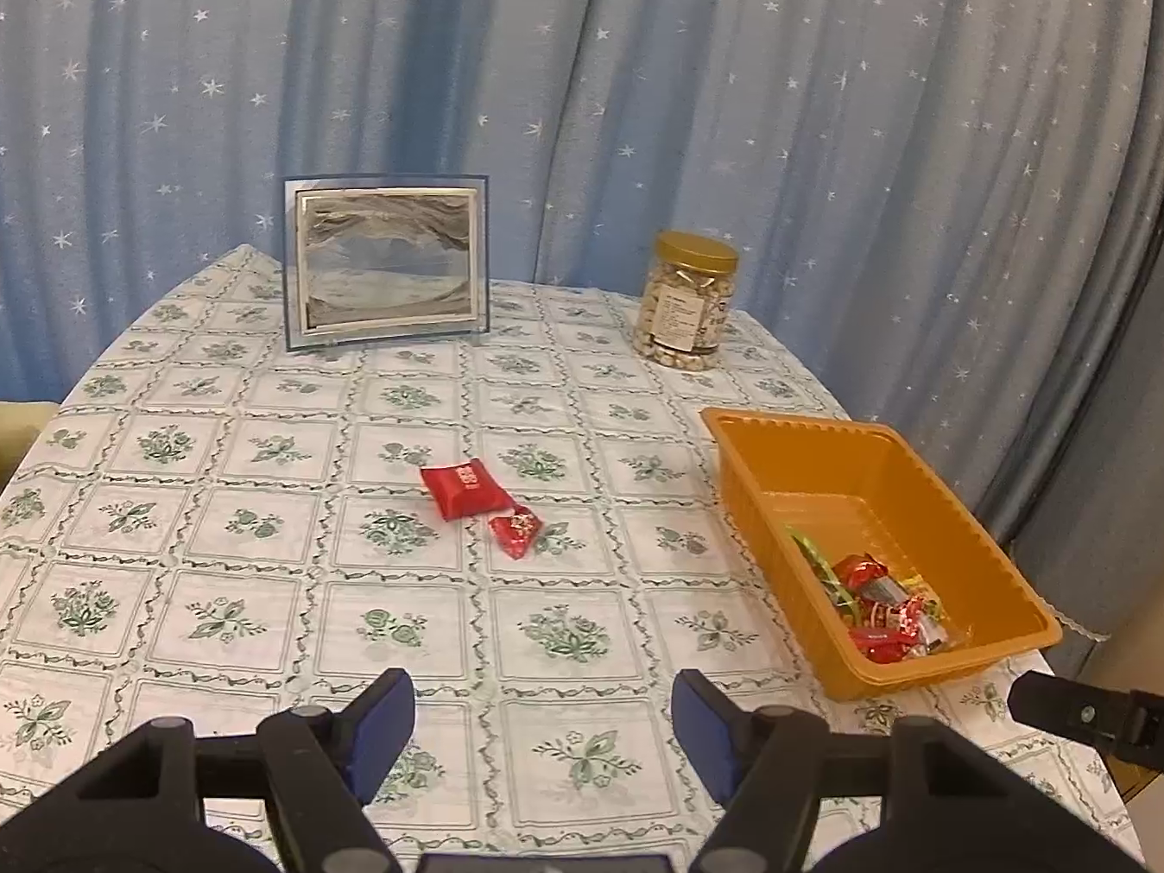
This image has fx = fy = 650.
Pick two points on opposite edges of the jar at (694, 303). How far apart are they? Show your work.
Actual size ≈ 9.4 cm
Edge pixels: (644, 291), (727, 311)
Size in pixels = √((727 - 644)² + (311 - 291)²) = 85 px
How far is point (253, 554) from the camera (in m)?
0.389
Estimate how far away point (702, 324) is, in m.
0.671
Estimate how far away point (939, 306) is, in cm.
102.6
